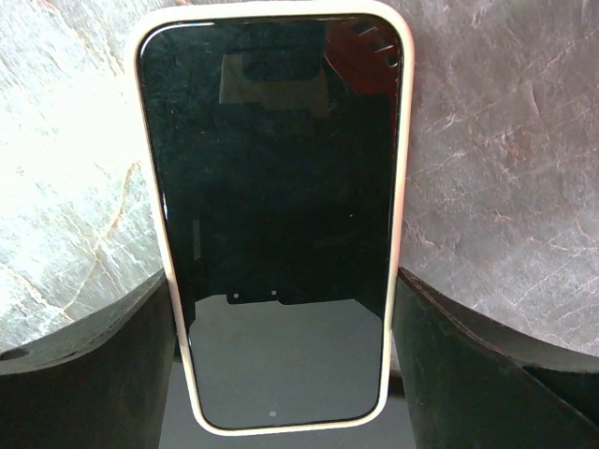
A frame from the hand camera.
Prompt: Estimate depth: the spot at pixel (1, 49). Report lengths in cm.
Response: 10.9 centimetres

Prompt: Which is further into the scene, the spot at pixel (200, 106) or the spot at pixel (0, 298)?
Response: the spot at pixel (0, 298)

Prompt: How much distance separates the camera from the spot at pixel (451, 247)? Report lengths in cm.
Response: 15.2 centimetres

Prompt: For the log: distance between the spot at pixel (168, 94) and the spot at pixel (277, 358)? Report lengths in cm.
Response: 9.8 centimetres

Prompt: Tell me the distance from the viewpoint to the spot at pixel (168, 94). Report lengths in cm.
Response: 10.7 centimetres

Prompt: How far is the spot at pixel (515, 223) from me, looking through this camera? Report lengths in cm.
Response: 14.8 centimetres

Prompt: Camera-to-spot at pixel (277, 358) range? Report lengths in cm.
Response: 14.8 centimetres

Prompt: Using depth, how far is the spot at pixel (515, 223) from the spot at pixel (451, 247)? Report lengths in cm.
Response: 2.4 centimetres

